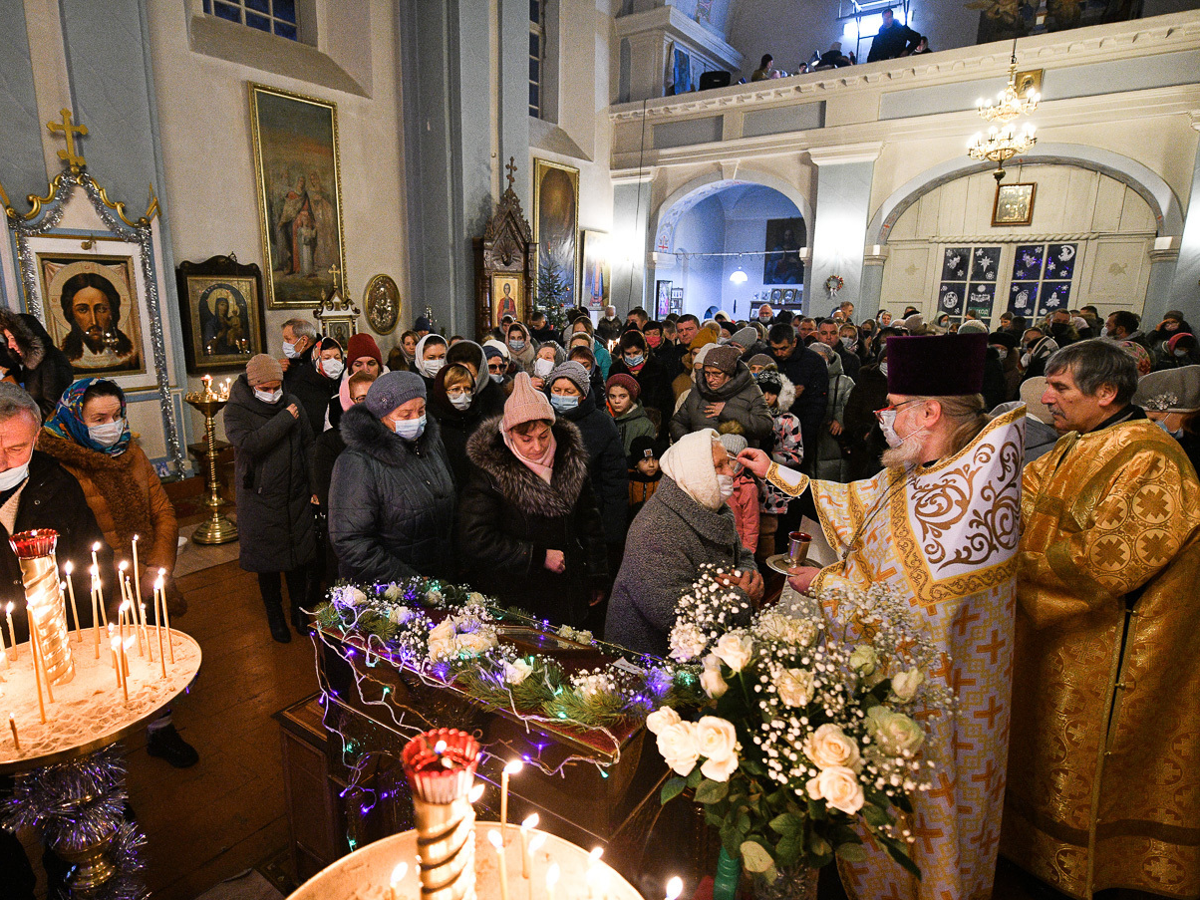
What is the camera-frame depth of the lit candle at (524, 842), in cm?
97.8
